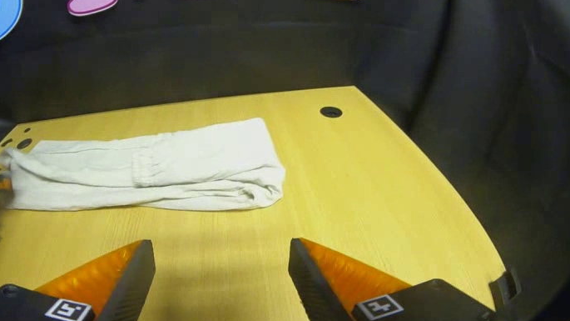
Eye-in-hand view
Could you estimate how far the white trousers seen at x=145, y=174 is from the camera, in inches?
~16.2 in
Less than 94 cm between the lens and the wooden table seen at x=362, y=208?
yes
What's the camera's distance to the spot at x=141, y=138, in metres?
~0.520 m
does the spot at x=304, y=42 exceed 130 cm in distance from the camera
no
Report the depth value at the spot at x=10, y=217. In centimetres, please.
~30.4 cm
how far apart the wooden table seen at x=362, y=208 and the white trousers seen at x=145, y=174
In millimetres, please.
~367 mm
